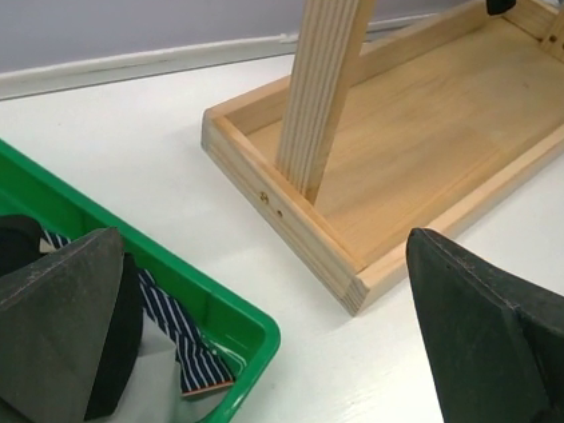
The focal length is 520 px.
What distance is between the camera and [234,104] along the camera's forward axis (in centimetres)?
51.9

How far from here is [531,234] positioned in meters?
0.54

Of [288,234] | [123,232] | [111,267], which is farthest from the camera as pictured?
[288,234]

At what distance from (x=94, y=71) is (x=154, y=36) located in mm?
83

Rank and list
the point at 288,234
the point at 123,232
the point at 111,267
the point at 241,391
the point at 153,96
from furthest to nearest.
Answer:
1. the point at 153,96
2. the point at 288,234
3. the point at 123,232
4. the point at 241,391
5. the point at 111,267

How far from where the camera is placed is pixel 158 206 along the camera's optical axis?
493 mm

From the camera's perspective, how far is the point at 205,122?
51.2cm

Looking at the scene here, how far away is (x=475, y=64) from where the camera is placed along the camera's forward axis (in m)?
0.70

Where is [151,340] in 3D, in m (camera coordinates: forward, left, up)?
(0.344, 0.085, -0.084)

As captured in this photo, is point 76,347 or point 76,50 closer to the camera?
point 76,347

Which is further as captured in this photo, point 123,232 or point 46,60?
point 46,60

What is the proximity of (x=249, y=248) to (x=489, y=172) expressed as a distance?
29.2cm

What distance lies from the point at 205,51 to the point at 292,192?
29.0cm

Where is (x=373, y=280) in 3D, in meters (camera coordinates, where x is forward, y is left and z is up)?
(0.422, -0.073, -0.055)

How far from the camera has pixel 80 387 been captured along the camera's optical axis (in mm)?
124

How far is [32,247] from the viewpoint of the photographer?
1.137 feet

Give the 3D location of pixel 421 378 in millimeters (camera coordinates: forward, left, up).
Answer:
(432, -114, -135)

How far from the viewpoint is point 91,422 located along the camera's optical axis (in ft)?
1.02

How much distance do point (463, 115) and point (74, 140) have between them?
450 mm

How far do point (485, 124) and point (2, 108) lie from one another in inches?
21.60

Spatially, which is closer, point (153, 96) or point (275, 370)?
point (275, 370)

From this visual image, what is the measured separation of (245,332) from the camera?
38.8 centimetres

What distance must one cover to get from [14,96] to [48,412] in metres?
0.54
